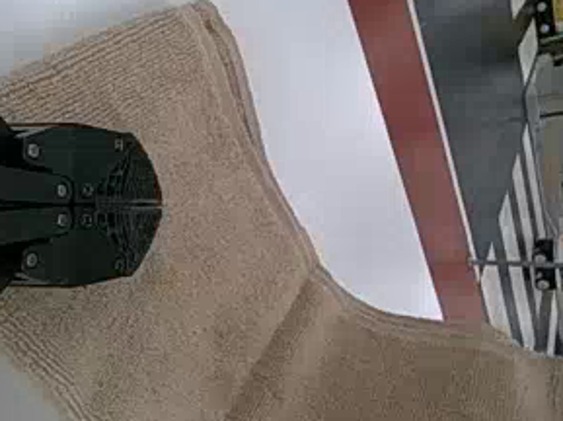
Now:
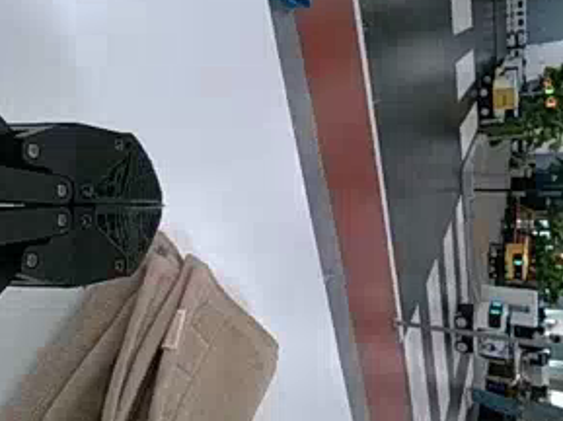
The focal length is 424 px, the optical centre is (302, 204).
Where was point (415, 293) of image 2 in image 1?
[488, 231]
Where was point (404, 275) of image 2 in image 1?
[473, 213]
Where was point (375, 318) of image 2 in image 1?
[447, 259]
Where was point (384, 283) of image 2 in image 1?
[453, 222]
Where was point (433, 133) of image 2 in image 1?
[487, 62]
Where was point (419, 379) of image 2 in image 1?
[501, 320]
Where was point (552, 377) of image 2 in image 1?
out of view
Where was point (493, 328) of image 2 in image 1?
out of view
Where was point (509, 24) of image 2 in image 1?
out of view
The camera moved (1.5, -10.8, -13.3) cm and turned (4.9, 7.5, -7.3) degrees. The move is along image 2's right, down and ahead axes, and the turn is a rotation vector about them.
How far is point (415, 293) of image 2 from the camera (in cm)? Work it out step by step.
In image 1: (488, 231)
Lens distortion: small
Corrected for the turn = (488, 231) rotated by (-4.9, -7.5, 7.3) degrees = (420, 285)
Parallax in y = 285 − 293 = -8 px, too small to triangulate
Estimated depth ≈ 421.5 cm
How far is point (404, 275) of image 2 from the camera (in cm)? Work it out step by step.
In image 1: (473, 213)
Lens distortion: small
Corrected for the turn = (473, 213) rotated by (-4.9, -7.5, 7.3) degrees = (408, 266)
Parallax in y = 266 − 275 = -9 px, too small to triangulate
Estimated depth ≈ 385.2 cm
